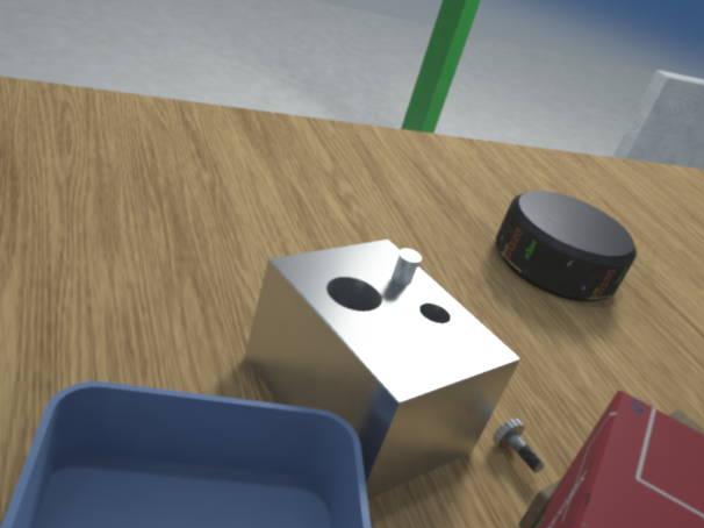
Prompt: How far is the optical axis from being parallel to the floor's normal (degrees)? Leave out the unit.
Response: 59

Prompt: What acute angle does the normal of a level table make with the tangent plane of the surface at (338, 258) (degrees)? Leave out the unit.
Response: 90

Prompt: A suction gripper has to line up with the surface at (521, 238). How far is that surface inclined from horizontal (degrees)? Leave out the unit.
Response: 90

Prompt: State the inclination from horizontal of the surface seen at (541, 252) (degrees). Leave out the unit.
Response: 90

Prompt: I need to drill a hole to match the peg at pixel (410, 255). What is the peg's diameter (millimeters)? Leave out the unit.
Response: 9

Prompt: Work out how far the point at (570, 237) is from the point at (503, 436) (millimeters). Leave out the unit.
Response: 168

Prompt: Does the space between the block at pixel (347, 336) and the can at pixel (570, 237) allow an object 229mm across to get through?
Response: No.

